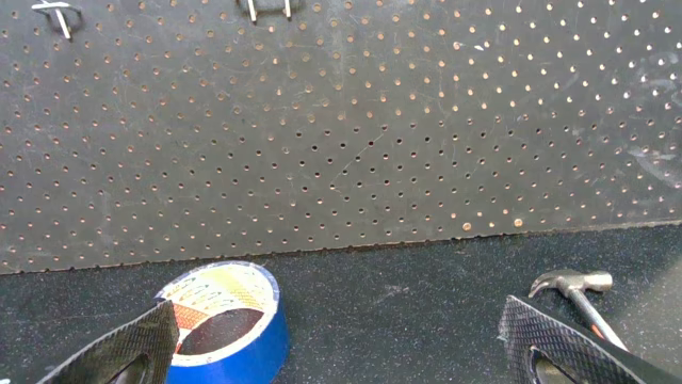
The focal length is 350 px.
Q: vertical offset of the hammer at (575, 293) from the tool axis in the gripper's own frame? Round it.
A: 12 centimetres down
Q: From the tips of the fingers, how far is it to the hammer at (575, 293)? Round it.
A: 26 centimetres
